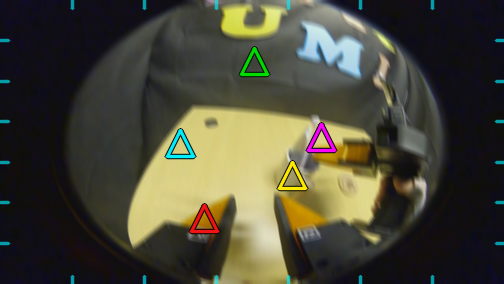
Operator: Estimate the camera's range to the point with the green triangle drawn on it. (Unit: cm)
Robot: Approximately 50.0 centimeters.
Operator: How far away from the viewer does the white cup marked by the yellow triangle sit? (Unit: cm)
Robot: Approximately 28.5 centimeters.
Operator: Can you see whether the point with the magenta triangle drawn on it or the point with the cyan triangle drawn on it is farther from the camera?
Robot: The point with the magenta triangle drawn on it.
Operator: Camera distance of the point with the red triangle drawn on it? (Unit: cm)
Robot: Approximately 9.4 centimeters.
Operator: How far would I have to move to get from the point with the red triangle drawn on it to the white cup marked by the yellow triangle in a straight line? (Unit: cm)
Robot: Approximately 23.8 centimeters.
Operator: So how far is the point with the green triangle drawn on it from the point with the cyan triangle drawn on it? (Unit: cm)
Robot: Approximately 54.9 centimeters.
